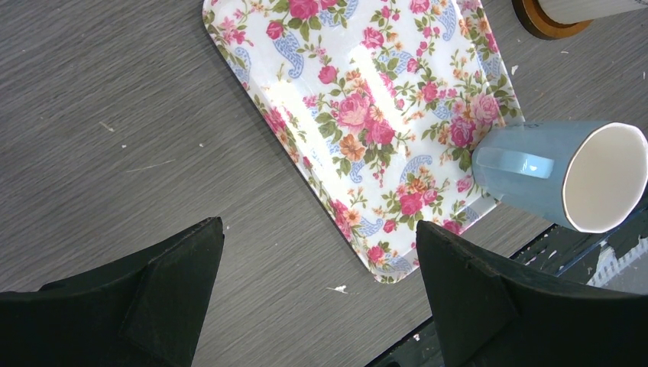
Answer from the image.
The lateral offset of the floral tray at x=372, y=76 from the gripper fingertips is 4.5 cm to the right.
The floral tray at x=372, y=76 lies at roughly 28.6 cm from the camera.
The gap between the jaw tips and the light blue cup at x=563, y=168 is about 18.8 cm.
